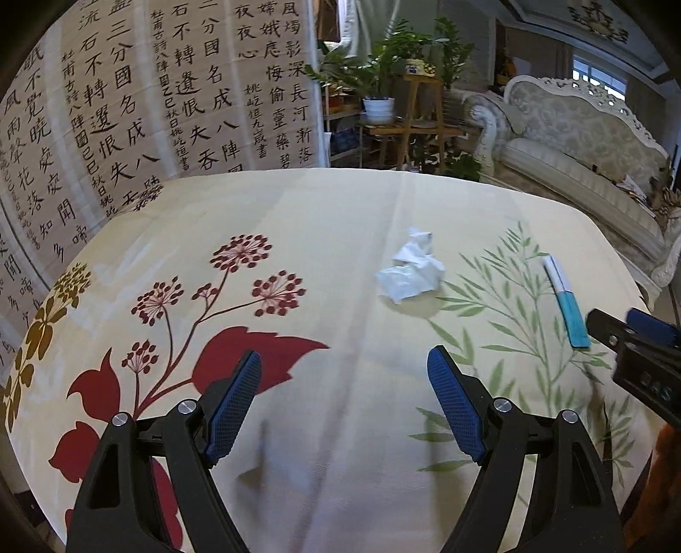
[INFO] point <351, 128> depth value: 131 centimeters.
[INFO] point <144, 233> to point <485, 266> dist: 38 centimeters.
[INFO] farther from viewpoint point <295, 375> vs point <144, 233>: Point <144, 233>.
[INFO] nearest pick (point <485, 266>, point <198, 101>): Point <485, 266>.
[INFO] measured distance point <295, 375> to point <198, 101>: 91 centimeters.
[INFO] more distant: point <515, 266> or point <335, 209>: Point <335, 209>.
